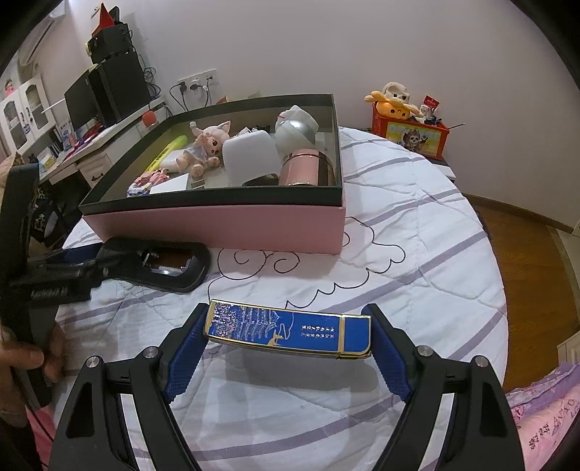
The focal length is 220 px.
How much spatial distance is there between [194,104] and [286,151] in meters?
1.151

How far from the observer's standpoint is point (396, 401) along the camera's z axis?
3.71 inches

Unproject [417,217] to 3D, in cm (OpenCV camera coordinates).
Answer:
(11.8, -2.8, 17.4)

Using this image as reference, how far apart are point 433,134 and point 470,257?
0.868 metres

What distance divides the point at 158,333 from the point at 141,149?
0.276 meters

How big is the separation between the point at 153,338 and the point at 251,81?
1.173 metres

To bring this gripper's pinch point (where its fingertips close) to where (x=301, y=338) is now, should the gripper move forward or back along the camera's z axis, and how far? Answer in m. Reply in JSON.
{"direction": "back", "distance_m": 0.036}

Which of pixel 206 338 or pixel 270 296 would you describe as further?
pixel 270 296

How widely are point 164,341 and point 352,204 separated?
179 millimetres

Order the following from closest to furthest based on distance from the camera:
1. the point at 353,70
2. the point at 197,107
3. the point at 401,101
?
the point at 401,101 < the point at 353,70 < the point at 197,107

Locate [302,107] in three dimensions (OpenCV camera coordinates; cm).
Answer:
(2.4, -20.6, 27.8)

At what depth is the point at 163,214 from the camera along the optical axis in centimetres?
15.7

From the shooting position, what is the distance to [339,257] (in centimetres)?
16.2

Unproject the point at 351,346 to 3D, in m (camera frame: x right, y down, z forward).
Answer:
(0.029, 0.044, 0.091)

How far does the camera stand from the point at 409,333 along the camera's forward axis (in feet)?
0.389

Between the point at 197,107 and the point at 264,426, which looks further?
the point at 197,107

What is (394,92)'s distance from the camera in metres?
0.636

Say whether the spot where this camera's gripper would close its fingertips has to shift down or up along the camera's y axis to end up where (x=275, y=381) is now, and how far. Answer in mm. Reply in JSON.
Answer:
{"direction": "down", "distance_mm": 40}

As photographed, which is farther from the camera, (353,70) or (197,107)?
(197,107)

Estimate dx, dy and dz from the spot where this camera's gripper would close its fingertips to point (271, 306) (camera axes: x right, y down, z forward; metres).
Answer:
(-0.011, 0.002, 0.015)

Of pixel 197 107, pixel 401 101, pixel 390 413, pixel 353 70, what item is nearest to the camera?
pixel 390 413

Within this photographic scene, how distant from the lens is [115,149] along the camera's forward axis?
73.8 centimetres

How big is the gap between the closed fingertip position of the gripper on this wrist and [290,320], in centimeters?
3.1

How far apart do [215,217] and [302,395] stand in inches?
5.08

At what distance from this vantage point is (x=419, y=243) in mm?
158

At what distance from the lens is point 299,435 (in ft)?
0.297

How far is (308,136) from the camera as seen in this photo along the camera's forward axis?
22.2 cm
